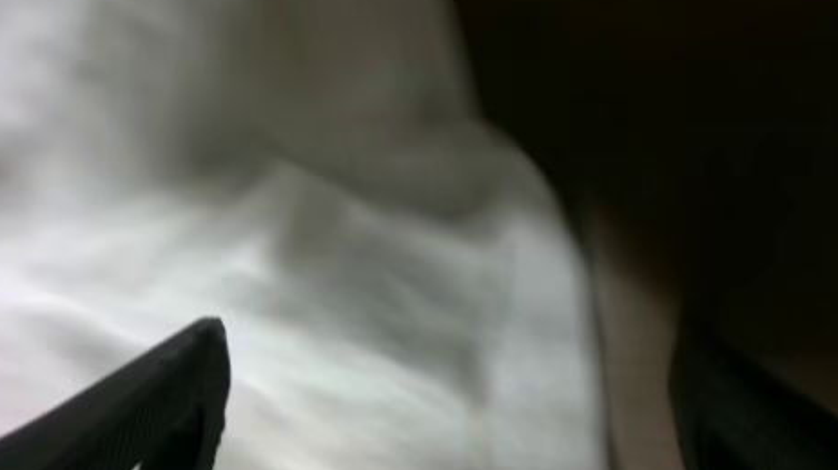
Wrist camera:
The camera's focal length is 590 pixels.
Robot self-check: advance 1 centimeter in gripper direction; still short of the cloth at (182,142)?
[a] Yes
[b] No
[a] Yes
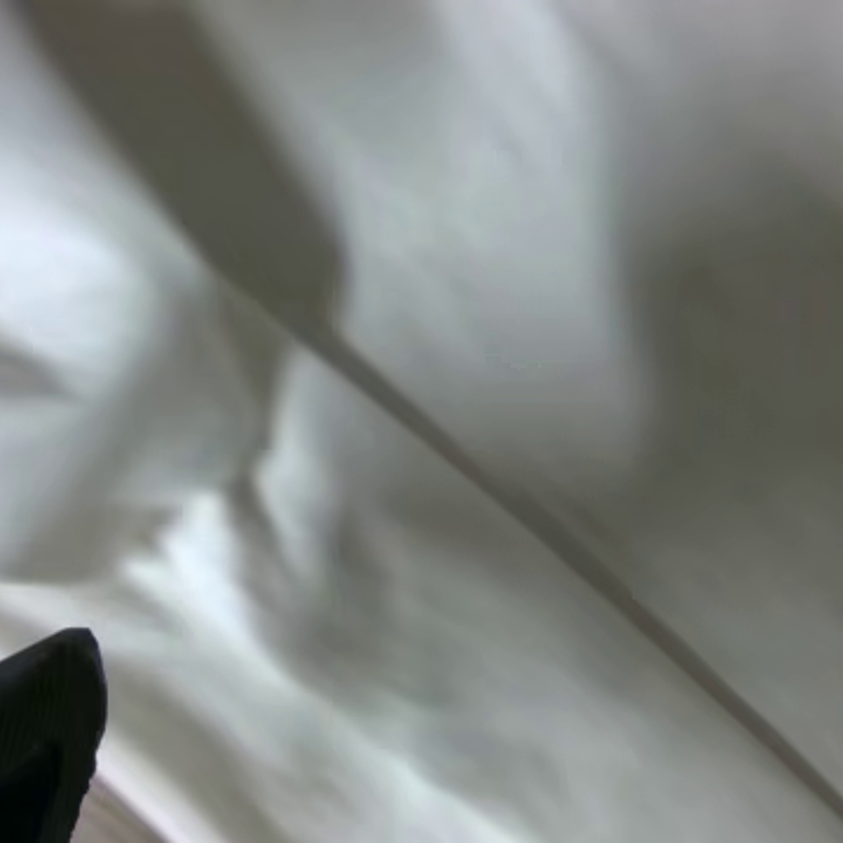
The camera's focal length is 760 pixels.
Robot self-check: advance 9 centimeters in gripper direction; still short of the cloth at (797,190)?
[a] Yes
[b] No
[a] Yes
